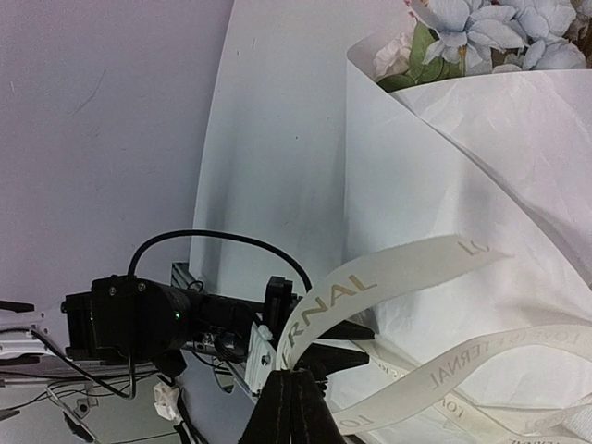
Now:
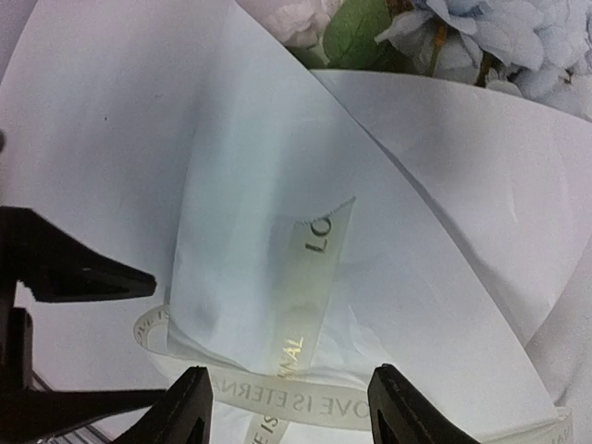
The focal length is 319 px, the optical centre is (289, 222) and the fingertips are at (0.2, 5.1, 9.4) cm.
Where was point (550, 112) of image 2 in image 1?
[541, 73]
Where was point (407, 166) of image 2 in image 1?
[457, 140]
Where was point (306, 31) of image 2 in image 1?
[397, 63]
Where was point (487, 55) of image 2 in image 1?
[492, 48]
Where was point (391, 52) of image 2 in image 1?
[446, 63]
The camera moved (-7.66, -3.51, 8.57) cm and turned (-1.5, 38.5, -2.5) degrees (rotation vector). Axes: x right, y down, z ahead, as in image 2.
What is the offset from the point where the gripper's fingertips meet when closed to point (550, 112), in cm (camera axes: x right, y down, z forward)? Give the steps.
In image 1: (541, 73)
Lens distortion: large, but it mostly cancels out here
Corrected for the turn = (541, 73) rotated by (1.5, -38.5, 2.5) degrees = (294, 101)
Shift in x = 294 - 550 = -256 px
Pixels from centre = 294 - 289 = 5 px
Depth = (focal length * move right - pixels from centre * move ahead) / shift = (319 * (-7.66) - 5 * 8.57) / (-256) = (-2443.54 - 42.85) / (-256) = -2486.39 / (-256) = 9.7 cm
Right of the camera: about 11.0 cm
Down from the camera: about -4.6 cm
From the fingertips = (right, down, depth) - fingertips = (11.0, -4.6, 9.7) - (0.2, 5.1, 9.4) = (10.8, -9.7, 0.3) cm
Is that point where the fingertips would close? no
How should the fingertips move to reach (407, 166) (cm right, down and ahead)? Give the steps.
In image 1: (457, 140)
Lens distortion: too large to triangulate
Estimated depth: about 12.9 cm
Right of the camera: about 5.1 cm
Down from the camera: about -2.4 cm
From the fingertips = (right, down, depth) - fingertips = (5.1, -2.4, 12.9) - (0.2, 5.1, 9.4) = (4.9, -7.5, 3.5) cm
Is that point where the fingertips would close? no
